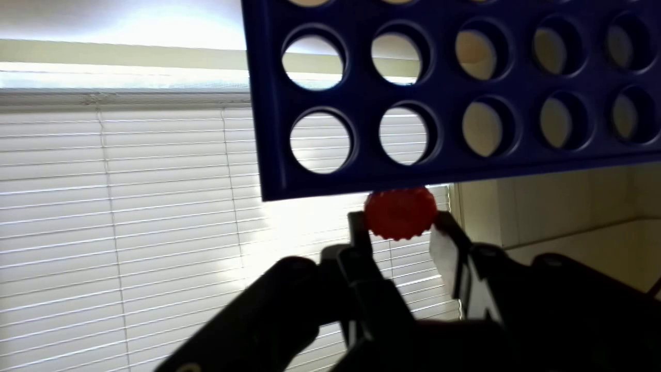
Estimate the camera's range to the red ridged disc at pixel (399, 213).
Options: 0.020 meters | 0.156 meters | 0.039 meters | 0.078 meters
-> 0.156 meters
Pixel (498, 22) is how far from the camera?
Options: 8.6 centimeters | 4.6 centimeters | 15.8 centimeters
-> 15.8 centimeters
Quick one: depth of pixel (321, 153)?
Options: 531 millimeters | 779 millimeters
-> 779 millimeters
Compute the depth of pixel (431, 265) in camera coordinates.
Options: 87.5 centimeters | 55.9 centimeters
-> 87.5 centimeters
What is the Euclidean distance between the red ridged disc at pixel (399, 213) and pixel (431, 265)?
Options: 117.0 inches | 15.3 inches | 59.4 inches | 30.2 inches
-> 30.2 inches
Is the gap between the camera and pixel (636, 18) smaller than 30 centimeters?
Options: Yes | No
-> Yes
